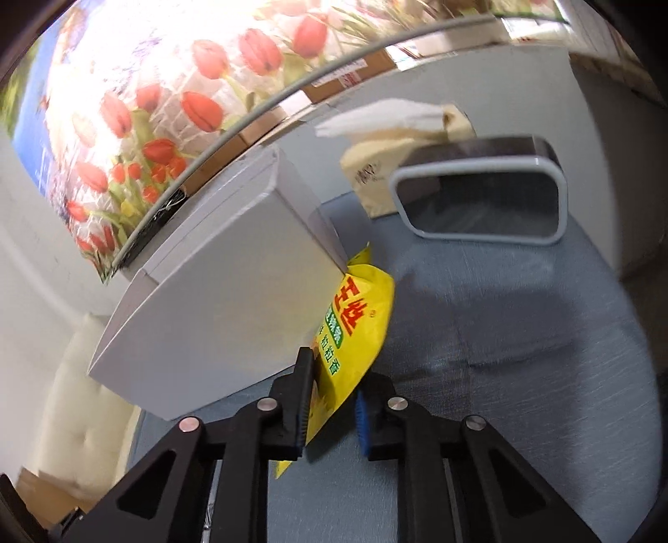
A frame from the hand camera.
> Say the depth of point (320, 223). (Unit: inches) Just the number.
7.9
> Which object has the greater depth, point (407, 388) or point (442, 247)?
point (442, 247)
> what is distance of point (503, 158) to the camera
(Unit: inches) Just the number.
4.6
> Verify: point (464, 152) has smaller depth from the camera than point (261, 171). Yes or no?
yes
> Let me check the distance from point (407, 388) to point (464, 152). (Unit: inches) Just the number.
6.4
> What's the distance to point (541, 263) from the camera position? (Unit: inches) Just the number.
5.2
